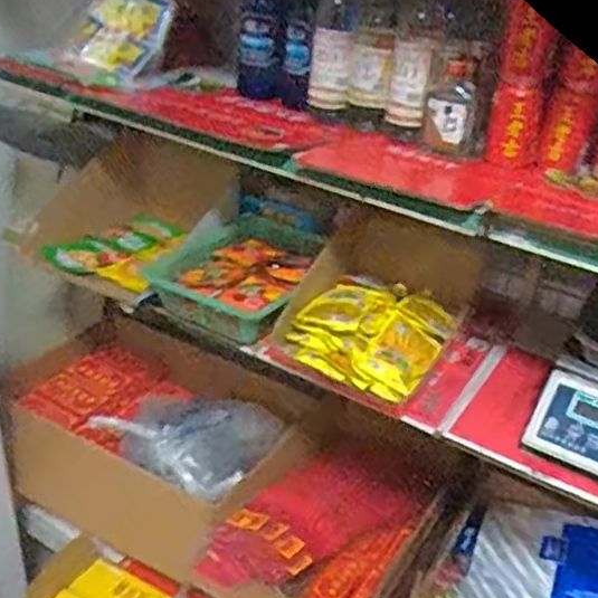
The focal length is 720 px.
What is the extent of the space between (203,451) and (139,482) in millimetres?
266

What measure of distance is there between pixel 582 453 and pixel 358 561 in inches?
22.88

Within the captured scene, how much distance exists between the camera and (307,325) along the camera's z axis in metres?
1.04

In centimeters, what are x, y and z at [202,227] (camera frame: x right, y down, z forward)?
(-16.6, -12.4, 125.3)

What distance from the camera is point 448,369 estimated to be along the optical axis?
1.05 metres

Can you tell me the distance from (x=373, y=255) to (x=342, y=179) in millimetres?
247

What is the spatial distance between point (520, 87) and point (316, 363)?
1.528 feet

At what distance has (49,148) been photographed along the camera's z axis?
5.942ft

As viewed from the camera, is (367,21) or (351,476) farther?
(351,476)

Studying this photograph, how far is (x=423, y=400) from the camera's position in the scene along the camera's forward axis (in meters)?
1.00

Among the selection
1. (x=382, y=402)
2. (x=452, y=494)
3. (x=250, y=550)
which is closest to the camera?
(x=382, y=402)

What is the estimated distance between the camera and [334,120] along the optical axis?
3.664 feet

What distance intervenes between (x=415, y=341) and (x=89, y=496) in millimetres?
834

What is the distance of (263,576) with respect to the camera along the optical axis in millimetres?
1178

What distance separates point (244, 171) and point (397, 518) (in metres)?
0.69

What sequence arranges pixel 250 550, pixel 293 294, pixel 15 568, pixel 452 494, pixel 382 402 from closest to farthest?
pixel 382 402, pixel 293 294, pixel 250 550, pixel 452 494, pixel 15 568

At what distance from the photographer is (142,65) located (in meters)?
1.25

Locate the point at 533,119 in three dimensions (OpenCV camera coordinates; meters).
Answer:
(0.315, -0.241, 0.955)

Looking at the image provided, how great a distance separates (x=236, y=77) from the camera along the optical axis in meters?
1.29

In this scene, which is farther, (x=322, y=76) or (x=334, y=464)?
(x=334, y=464)

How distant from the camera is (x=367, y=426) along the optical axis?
4.453 feet

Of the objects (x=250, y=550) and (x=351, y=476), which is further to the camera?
(x=351, y=476)

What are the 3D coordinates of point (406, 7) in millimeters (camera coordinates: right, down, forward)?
(148, -402, 983)
